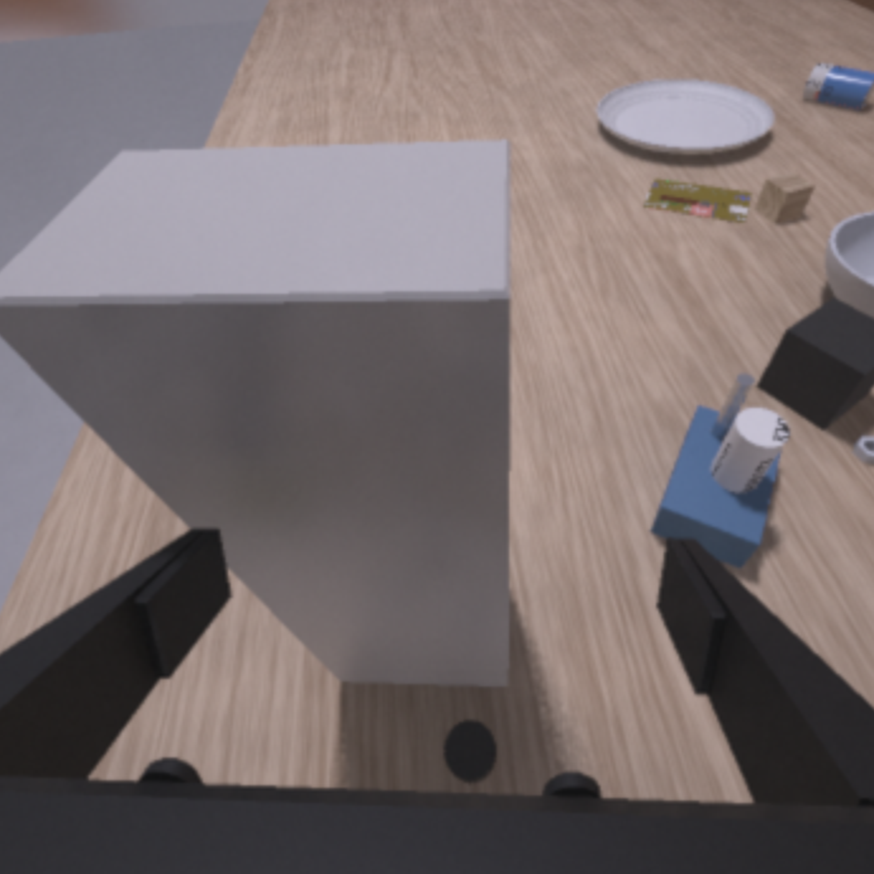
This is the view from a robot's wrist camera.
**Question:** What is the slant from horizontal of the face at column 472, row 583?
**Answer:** 90 deg

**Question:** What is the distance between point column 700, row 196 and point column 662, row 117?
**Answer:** 16.2 centimetres

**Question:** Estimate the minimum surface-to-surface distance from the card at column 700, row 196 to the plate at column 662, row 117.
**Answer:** 3.3 centimetres

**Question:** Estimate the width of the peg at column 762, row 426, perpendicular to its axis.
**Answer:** 2.2 centimetres

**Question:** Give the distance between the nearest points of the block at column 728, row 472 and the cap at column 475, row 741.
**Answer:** 12.3 centimetres

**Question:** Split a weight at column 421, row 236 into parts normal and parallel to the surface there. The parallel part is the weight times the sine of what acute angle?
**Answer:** 0 deg

